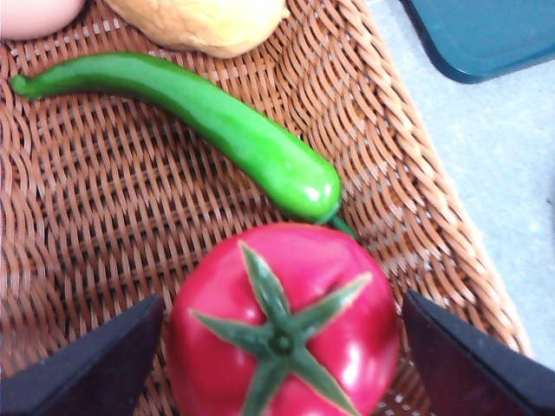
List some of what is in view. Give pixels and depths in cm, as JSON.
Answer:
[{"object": "pink fruit", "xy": [35, 13], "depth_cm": 17.9}, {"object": "tomato", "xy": [283, 324], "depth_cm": 11.6}, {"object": "wicker basket", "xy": [105, 217], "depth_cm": 18.7}, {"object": "pale yellow fruit", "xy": [199, 22], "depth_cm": 17.3}, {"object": "green chili", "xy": [199, 120], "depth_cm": 17.7}]

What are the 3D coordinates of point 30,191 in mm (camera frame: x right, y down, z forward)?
(-116, -8, 181)

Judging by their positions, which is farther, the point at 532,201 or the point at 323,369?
the point at 532,201

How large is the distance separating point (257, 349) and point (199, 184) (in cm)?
10.4

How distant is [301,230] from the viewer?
0.13 meters

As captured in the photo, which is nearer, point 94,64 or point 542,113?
point 94,64

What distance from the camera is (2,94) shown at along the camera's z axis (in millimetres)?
187

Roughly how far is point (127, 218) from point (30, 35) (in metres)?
0.10

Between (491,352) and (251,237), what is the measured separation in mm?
75

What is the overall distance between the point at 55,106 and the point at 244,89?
0.313 ft

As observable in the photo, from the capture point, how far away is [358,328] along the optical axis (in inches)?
4.69

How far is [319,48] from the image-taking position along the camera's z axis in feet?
0.61

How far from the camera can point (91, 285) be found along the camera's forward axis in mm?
179

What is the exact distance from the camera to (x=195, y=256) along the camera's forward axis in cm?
18.8

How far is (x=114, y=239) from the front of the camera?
0.605ft

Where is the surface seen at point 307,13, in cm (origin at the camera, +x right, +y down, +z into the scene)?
(1.1, -9.3, 18.8)

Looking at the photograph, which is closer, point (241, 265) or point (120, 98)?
point (241, 265)

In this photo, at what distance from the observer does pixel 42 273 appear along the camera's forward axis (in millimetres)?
171
